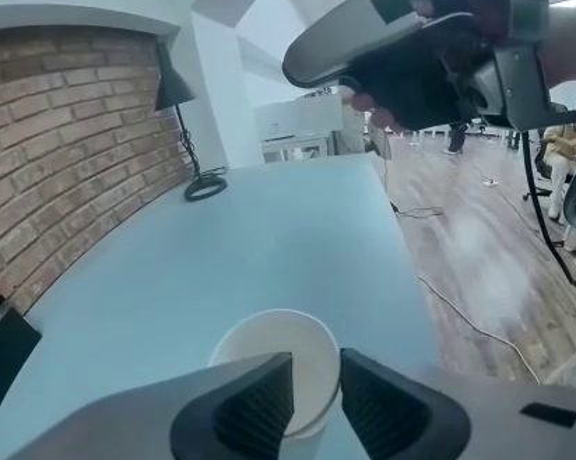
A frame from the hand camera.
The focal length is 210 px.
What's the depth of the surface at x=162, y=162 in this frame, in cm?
82.1 cm
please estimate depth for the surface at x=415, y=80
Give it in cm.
10.3 cm
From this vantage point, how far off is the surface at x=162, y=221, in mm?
542 mm
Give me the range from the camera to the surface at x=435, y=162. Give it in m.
2.726 m
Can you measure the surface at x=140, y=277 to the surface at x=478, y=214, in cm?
224.7 cm
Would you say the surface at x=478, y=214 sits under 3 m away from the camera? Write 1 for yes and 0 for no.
1
